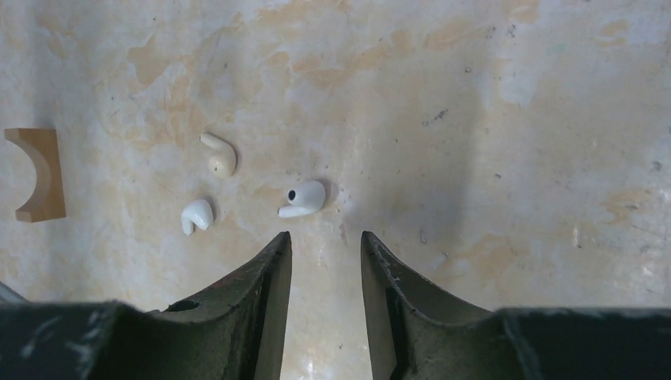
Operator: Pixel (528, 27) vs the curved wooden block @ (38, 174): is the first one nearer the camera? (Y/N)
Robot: Y
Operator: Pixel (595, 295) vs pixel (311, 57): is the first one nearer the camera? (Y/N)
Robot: Y
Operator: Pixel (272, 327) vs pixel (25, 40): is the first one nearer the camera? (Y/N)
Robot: Y
